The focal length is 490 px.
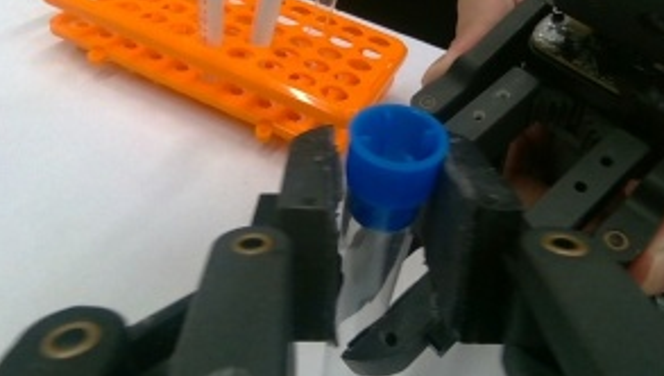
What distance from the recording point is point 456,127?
0.136 m

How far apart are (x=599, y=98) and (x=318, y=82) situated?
0.198 metres

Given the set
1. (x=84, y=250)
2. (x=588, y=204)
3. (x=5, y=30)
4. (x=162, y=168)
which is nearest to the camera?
(x=588, y=204)

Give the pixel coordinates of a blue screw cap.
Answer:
[395, 164]

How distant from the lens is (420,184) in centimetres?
8.9

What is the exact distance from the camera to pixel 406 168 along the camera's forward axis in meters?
0.086

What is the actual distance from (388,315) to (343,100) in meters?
0.205

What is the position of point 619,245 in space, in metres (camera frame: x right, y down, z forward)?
(0.067, 0.013, 0.116)

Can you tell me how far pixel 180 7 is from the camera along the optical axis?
34.4 cm

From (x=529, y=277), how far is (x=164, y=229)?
22.7 cm

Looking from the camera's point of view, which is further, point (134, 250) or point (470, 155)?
point (134, 250)

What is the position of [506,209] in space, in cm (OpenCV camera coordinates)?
(2.6, 0.3, 7.5)

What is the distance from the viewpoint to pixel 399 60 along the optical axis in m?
0.351

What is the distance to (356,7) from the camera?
1.105 m

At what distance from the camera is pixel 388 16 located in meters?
1.078

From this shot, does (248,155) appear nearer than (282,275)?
No

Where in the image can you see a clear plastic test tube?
(368, 263)

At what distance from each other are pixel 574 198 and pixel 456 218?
0.055 meters

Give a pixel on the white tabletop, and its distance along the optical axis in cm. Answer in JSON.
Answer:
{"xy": [16, 195], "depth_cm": 25.7}

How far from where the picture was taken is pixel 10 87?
1.039ft
